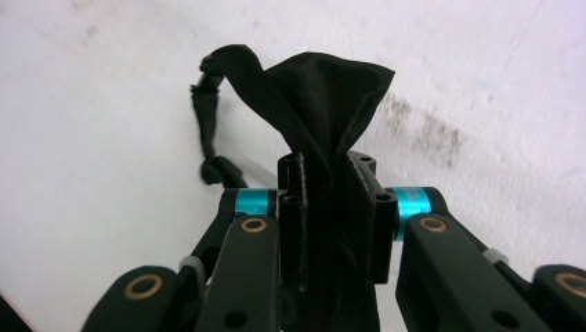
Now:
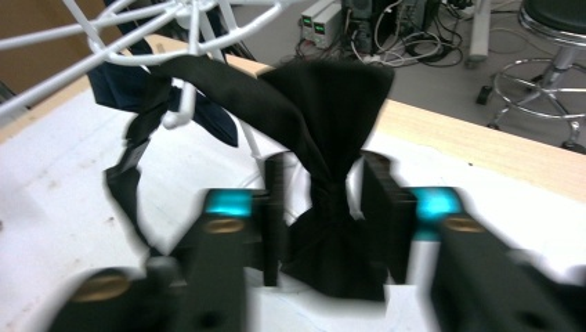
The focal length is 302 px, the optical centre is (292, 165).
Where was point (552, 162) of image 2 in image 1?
out of view
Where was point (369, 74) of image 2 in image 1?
moved
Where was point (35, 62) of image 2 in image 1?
out of view
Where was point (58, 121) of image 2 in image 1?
out of view
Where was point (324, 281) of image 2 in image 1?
moved
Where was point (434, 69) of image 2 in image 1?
out of view
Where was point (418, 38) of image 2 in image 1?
out of view
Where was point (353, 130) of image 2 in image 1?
moved
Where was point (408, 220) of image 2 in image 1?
on the gripper
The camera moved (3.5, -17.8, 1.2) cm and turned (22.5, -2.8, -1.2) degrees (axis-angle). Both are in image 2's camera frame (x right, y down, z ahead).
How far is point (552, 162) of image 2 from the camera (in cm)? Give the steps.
Same point in image 1: out of view, so can't triangulate
Estimated depth ≈ 30.0 cm
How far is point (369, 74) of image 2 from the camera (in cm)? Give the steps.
Same point in image 1: it moved, so can't triangulate
Estimated depth ≈ 11.3 cm
